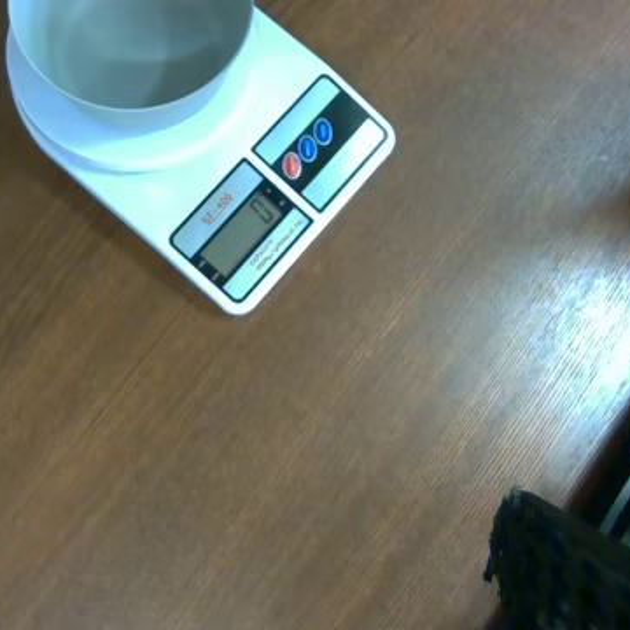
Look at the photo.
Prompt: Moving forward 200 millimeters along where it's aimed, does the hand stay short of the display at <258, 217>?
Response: Yes.

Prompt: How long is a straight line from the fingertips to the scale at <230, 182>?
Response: Around 26.0 centimeters, I'd say.

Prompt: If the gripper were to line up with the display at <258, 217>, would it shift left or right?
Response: That's right.

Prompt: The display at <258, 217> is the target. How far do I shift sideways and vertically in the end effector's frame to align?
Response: Move the gripper 1.3 centimeters right and 2.2 centimeters down.

